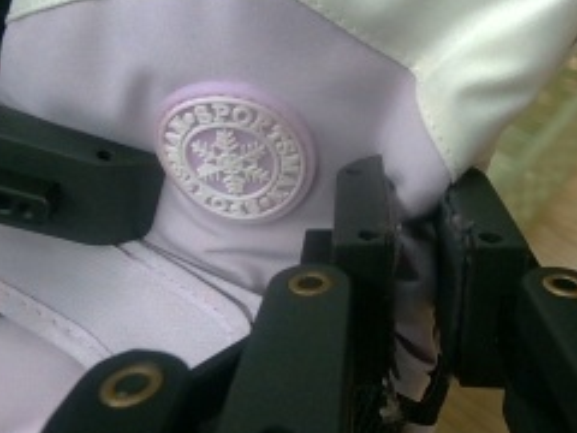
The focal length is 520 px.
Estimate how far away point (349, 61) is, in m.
0.095
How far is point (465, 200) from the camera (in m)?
0.092
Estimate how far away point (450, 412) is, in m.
0.245
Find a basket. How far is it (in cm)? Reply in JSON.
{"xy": [534, 162], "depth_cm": 23.7}
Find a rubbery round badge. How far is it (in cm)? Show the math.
Location: (234, 138)
Edge pixels: (159, 151), (311, 151)
Size in pixels = 311 - 159 = 152 px
Physical size ≈ 2.8 cm
Depth = focal length * physical size / size in pixels = 520 * 2.8 / 152 = 9.6 cm
